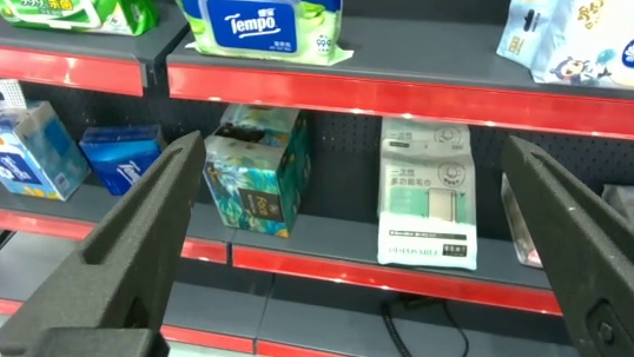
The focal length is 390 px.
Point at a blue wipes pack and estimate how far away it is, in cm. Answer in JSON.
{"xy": [121, 149], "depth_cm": 69.7}
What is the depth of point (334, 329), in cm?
95.6
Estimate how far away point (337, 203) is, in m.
0.790
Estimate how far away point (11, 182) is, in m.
0.759
